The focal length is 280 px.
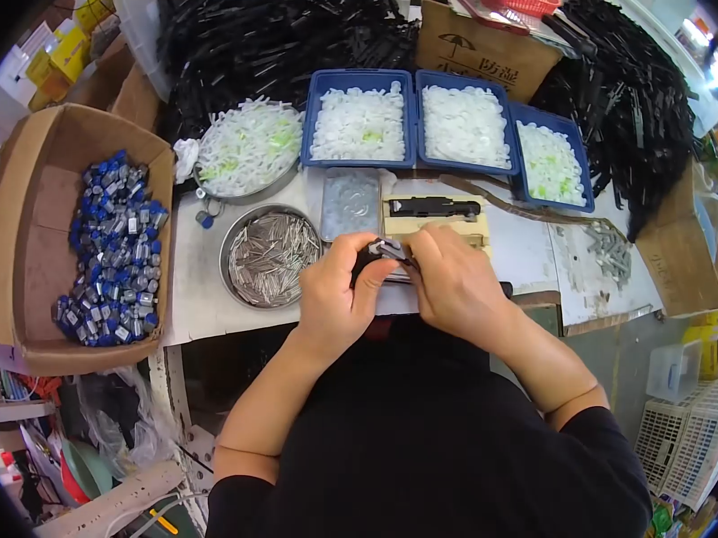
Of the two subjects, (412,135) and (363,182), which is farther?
(363,182)

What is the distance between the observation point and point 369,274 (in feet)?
0.713

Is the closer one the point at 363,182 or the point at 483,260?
the point at 483,260

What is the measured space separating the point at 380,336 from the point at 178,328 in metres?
0.726

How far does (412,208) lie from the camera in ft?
1.091

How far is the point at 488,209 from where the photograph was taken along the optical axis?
359 millimetres

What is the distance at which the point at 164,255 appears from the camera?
331 mm

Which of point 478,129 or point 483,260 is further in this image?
point 478,129

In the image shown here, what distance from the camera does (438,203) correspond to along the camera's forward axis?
33.1 centimetres

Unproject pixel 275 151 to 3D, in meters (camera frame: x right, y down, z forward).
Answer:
(-0.117, -0.163, 0.348)

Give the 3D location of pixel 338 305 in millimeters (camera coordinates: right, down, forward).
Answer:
(-15, 27, 205)

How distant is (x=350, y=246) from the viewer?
8.13 inches

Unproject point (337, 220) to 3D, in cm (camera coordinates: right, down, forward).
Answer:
(-2.8, -6.3, 35.1)

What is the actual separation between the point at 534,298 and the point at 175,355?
21.75 inches

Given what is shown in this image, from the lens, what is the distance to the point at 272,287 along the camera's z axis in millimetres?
339

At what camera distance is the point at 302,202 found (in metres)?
0.375

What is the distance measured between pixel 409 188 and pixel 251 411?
1.105ft

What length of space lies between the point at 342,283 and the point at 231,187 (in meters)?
0.265

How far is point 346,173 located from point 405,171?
8.7 cm

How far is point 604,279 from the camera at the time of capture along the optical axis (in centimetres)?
33.0

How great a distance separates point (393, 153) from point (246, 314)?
284 millimetres
